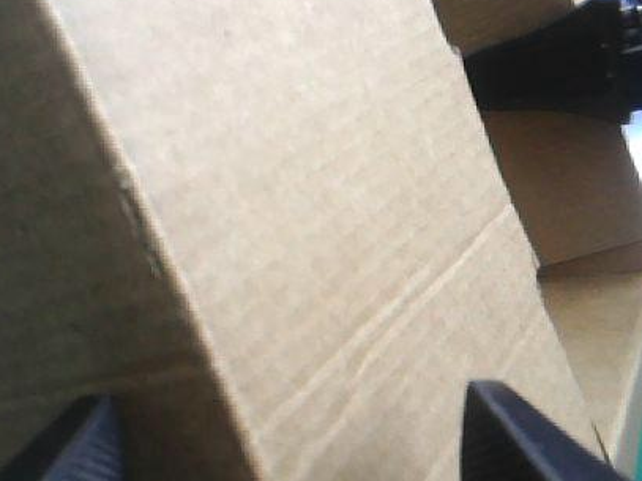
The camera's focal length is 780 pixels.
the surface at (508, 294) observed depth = 21.8 cm
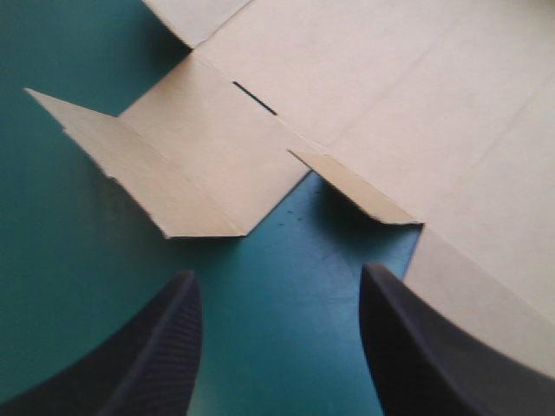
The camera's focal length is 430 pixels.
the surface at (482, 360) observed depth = 7.2 cm
